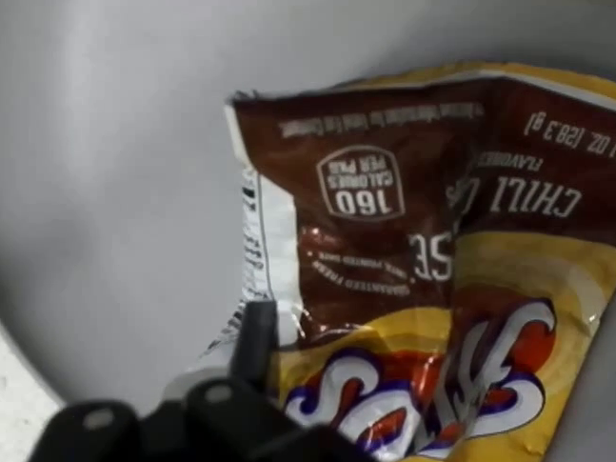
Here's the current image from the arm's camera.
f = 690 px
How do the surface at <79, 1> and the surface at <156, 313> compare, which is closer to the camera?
surface at <79, 1>

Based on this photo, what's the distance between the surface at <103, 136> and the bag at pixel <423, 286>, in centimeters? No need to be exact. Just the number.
10

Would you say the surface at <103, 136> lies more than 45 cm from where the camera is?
No

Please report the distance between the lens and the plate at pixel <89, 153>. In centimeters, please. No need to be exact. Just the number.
20

